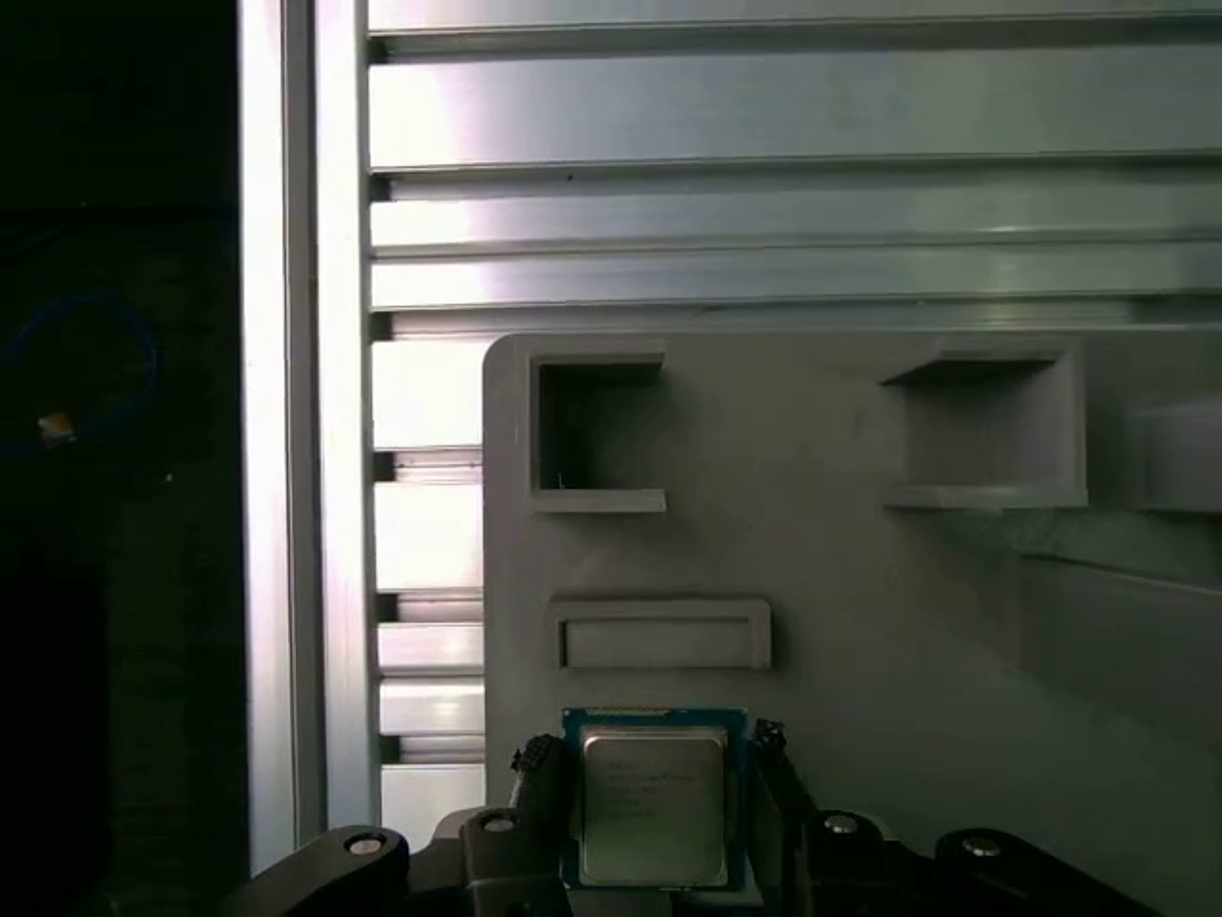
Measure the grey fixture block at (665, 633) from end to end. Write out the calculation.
Physical size ~ 5.5 cm
Opposite edges: (558, 633), (770, 633)
Apparent size = 770 - 558 = 212 px
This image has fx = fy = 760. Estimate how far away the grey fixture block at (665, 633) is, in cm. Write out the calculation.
Depth = focal length * physical size / apparent size = 760 * 5.5 / 212 = 19.7 cm
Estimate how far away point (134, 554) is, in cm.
107.1
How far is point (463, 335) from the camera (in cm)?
21.8
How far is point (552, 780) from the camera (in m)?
0.138
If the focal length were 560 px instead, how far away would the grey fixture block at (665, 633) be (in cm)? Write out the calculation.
Depth = focal length * physical size / apparent size = 560 * 5.5 / 212 = 14.5 cm
